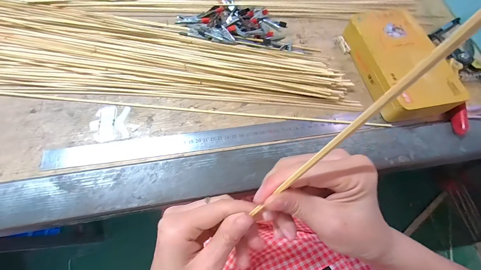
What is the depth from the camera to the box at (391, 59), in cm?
33.7
